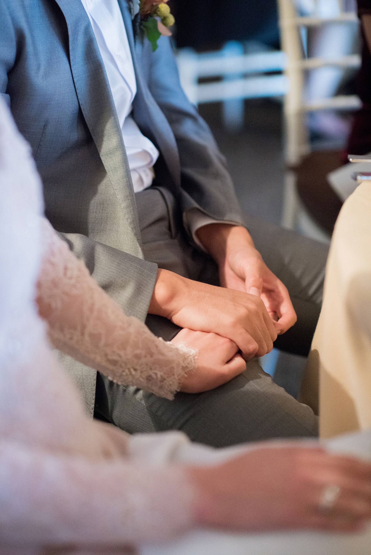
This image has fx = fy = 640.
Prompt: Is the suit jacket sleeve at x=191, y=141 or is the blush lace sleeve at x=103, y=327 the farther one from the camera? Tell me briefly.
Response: The suit jacket sleeve, by depth.

